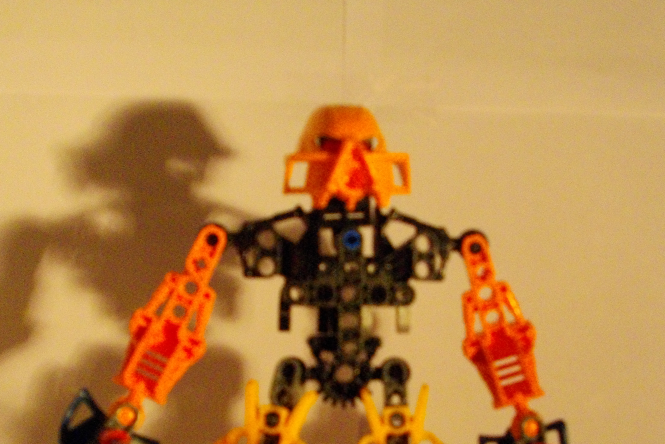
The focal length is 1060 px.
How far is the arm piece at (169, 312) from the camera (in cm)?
31.7
